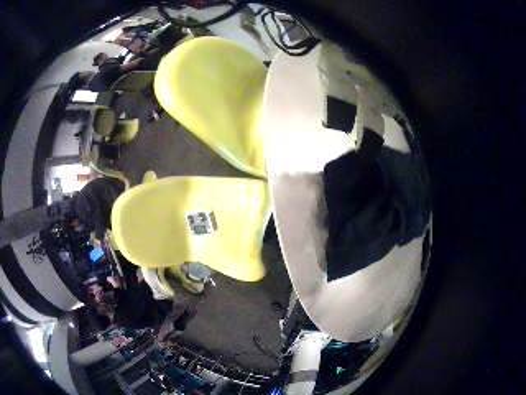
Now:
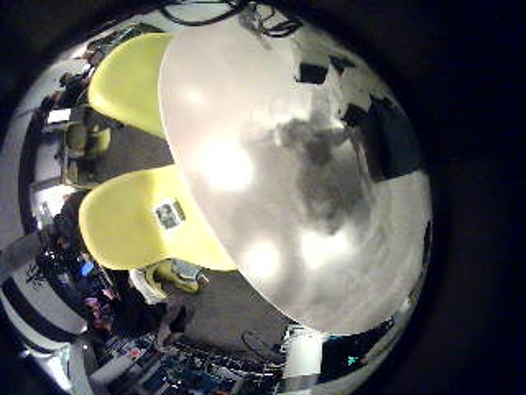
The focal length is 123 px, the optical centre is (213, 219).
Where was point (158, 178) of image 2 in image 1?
[197, 186]
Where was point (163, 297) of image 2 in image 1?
[170, 294]
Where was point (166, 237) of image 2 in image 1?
[194, 242]
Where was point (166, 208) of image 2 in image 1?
[201, 216]
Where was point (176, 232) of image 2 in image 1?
[205, 240]
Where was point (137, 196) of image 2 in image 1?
[173, 200]
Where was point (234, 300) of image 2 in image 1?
[236, 307]
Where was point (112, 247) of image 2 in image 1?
[142, 245]
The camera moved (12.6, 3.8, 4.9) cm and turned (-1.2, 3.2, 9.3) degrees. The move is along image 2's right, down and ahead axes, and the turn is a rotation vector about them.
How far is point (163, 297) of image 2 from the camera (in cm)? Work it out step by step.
In image 1: (170, 294)
Lens distortion: too large to triangulate
Depth by eye ≈ 95.9 cm
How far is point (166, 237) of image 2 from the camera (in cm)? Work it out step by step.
In image 1: (194, 242)
Lens distortion: small
Without the rotation = (194, 242) rotated by (1.2, -3.2, -9.3) degrees = (191, 243)
Parallax in x = 191 - 166 = 25 px
Pixels from centre = 191 - 213 = -22 px
Depth = (focal length × move right - pixels from centre × move ahead) / parallax = (123 × 12.6 - (-22) × 4.9) / 25 = (1549.8 - (-107.8)) / 25 = 1657.6 / 25 = 66.3 cm
